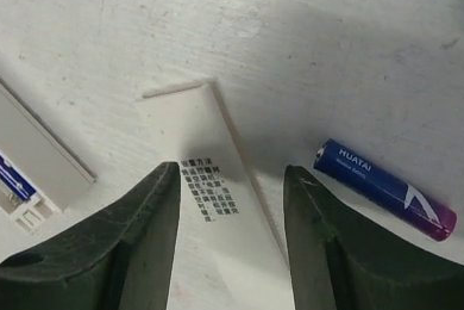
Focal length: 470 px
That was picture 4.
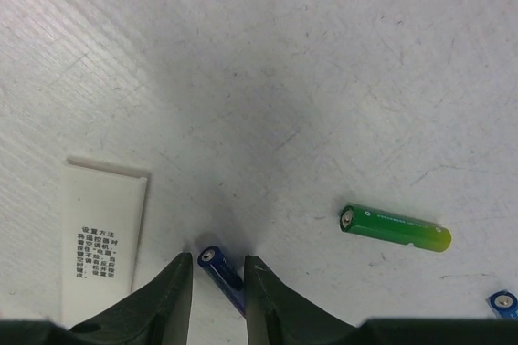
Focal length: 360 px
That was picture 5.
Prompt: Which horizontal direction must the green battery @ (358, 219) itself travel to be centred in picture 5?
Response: left

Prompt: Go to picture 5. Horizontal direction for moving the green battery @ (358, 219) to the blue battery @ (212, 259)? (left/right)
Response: left

